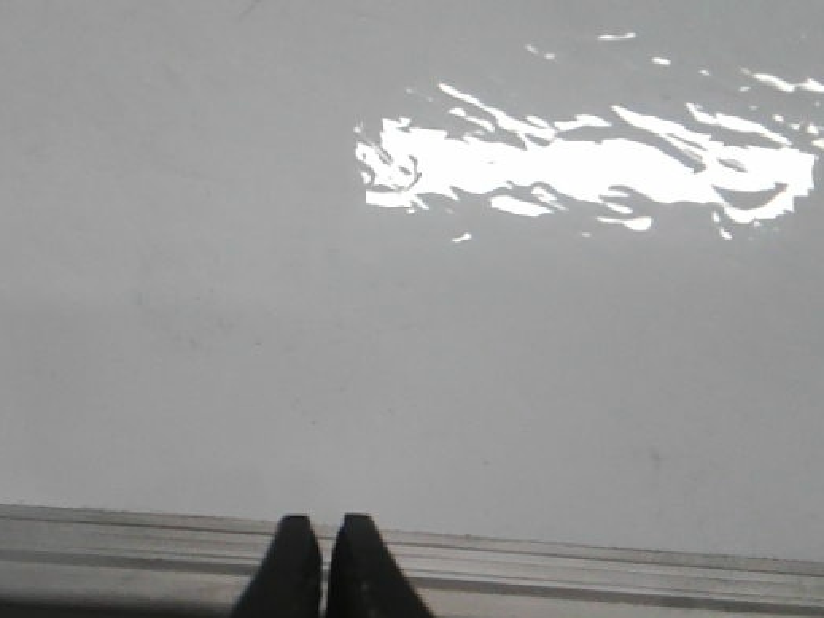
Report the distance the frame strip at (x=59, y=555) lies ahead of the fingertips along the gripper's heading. around 2.5 centimetres
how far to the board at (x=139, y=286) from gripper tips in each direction left: 4.1 centimetres, up: 2.4 centimetres, forward: 7.1 centimetres
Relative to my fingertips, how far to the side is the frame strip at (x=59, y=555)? left: 4.8 centimetres
